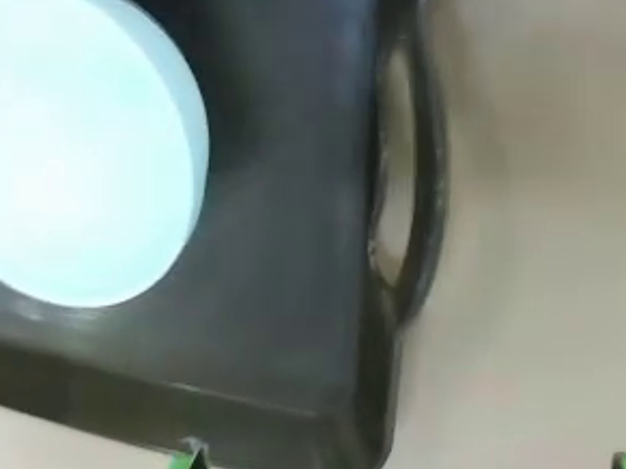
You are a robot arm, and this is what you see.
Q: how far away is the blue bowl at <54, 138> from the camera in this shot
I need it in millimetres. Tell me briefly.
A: Looks like 235 millimetres.
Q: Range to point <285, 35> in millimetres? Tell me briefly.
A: Point <285, 35> sits about 254 millimetres away.
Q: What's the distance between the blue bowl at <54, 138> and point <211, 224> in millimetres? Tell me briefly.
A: Looks like 81 millimetres.
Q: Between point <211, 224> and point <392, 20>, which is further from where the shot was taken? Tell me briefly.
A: Point <211, 224>, I'd say.
